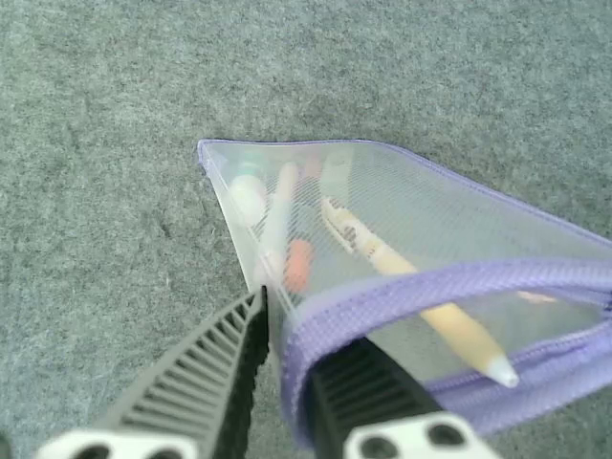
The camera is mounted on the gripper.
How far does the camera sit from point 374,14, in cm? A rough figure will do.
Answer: 32 centimetres
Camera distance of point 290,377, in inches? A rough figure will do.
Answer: 4 inches
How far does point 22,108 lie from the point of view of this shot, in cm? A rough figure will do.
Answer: 26 centimetres
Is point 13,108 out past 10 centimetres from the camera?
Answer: Yes
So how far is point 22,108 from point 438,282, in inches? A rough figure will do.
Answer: 11 inches
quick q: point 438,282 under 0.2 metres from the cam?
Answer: Yes
